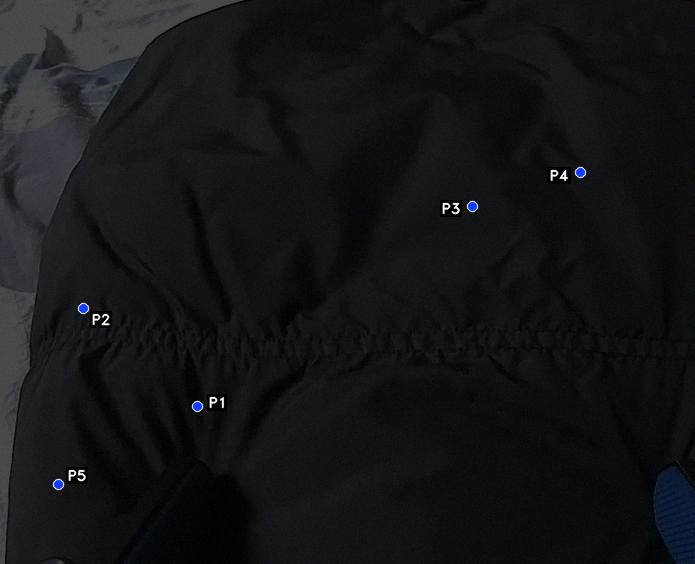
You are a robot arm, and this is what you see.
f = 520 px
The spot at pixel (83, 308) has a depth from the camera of 5 inches.
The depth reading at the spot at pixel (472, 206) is 5 inches.
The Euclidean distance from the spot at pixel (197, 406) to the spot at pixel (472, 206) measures 3 inches.
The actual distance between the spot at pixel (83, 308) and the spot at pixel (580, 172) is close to 6 inches.
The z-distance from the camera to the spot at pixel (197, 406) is 5 inches.
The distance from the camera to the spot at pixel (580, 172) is 5 inches.
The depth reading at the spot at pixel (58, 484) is 4 inches.
